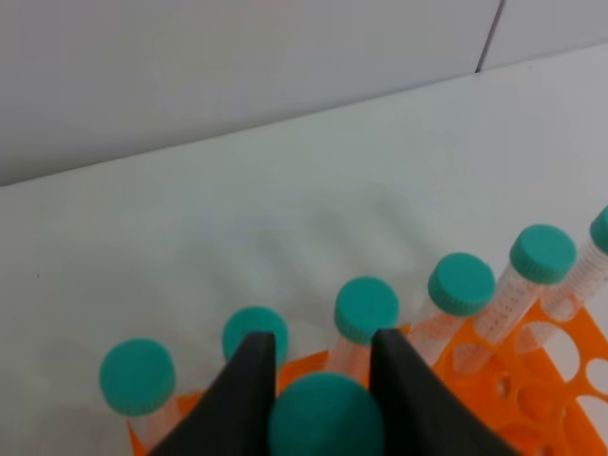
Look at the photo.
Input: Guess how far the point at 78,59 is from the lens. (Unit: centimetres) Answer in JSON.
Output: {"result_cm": 28.0}
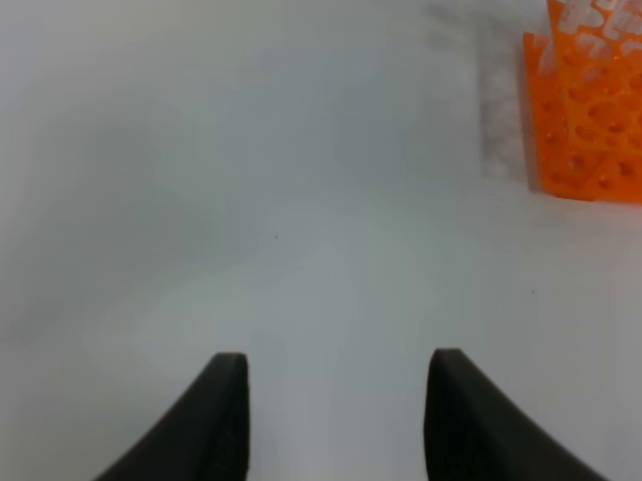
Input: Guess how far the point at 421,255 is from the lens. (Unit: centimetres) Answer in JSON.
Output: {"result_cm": 44.0}
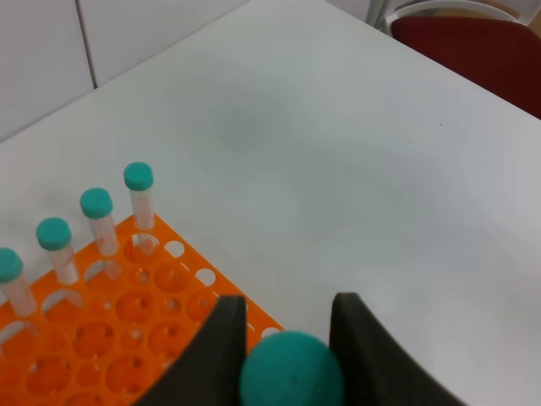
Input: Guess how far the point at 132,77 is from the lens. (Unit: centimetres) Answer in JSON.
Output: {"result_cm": 56.6}
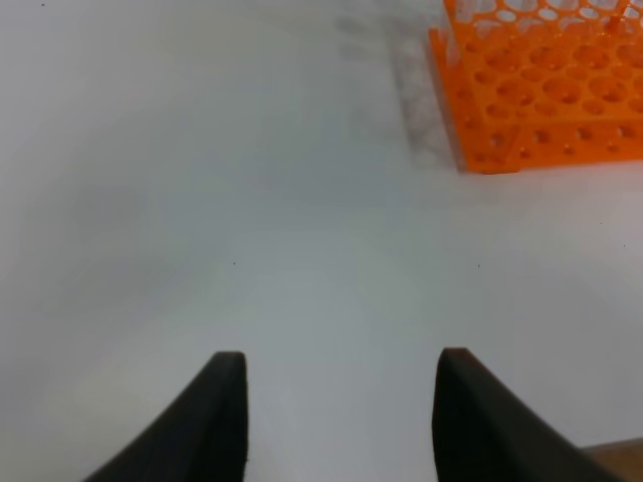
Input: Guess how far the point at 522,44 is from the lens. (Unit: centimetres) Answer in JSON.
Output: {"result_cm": 52.3}
